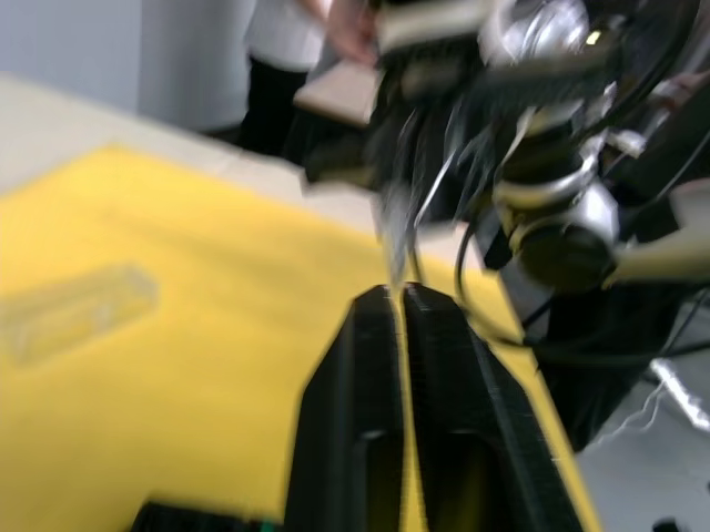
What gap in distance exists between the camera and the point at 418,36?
0.154 m

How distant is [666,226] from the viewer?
12.54 inches

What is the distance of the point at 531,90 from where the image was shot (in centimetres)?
14.2

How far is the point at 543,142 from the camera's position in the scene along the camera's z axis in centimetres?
27.0

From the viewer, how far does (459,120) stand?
0.480ft

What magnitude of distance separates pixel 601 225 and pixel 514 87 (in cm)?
19.9

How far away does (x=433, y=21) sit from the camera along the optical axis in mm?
154

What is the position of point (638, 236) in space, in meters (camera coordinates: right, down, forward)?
(0.215, -0.022, 0.326)

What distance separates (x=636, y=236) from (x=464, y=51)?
255 mm

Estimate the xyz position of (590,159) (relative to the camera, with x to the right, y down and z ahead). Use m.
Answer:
(0.152, -0.069, 0.278)

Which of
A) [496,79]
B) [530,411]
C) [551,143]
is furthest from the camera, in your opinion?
[551,143]

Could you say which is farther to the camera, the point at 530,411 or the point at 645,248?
the point at 645,248

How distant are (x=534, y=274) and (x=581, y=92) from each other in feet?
0.671

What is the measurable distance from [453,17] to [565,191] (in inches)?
6.83

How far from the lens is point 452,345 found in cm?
7.0

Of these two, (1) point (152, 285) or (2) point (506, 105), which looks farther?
(1) point (152, 285)

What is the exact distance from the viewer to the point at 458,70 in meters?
0.148
